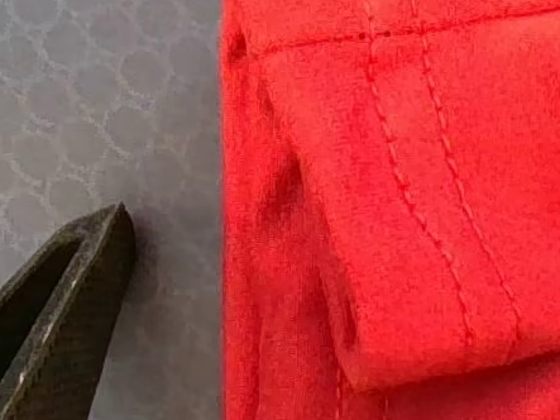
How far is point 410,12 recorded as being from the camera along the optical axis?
101 mm

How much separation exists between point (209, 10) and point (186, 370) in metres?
0.05

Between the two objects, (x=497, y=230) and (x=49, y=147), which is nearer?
(x=497, y=230)

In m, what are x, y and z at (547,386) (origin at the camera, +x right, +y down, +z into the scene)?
(0.037, 0.024, 0.107)

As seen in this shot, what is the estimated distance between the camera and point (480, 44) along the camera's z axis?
0.10m

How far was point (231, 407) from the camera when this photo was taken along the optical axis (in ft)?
0.38

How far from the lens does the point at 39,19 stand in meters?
0.13

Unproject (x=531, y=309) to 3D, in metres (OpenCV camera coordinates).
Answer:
(0.030, 0.012, 0.095)

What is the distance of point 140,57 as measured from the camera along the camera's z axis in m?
0.12

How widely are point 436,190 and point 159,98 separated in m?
0.05

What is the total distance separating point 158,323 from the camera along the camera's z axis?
12.1 cm

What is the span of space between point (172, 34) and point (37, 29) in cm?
2.0

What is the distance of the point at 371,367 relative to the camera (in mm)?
97

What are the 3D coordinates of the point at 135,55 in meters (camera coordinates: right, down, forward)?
(-0.020, -0.022, 0.125)

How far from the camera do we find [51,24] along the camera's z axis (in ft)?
0.42

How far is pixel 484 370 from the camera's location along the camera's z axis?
4.24 inches

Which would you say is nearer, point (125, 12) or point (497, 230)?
point (497, 230)

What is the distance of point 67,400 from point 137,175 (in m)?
0.04

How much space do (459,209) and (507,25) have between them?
23 millimetres

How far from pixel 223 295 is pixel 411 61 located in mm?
43

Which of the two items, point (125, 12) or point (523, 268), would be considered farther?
point (125, 12)
